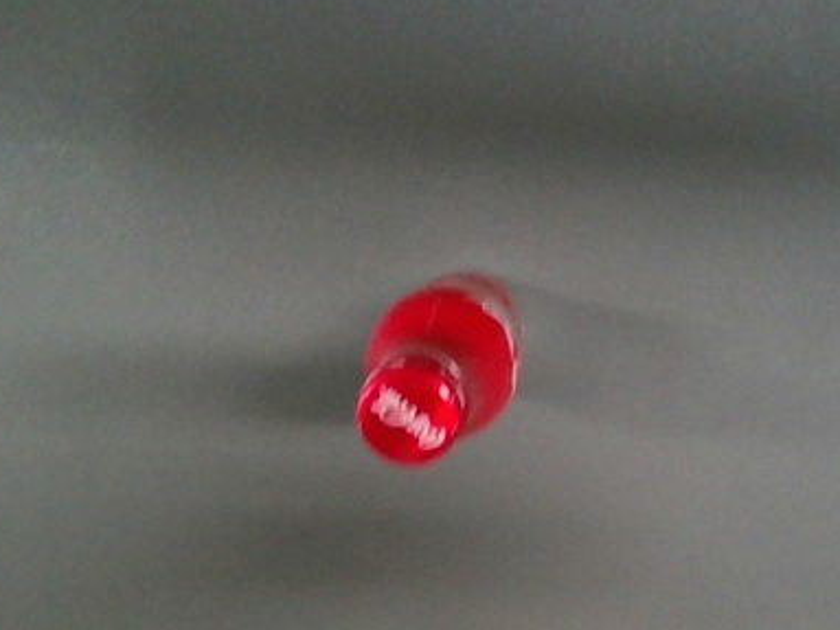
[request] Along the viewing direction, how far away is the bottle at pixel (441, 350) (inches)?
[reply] 8.8 inches
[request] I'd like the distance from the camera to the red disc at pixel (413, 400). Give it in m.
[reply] 0.209 metres
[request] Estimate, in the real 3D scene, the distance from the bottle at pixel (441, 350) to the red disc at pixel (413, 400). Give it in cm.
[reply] 2.2 centimetres
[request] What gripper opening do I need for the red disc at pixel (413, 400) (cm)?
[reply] 2.6 centimetres
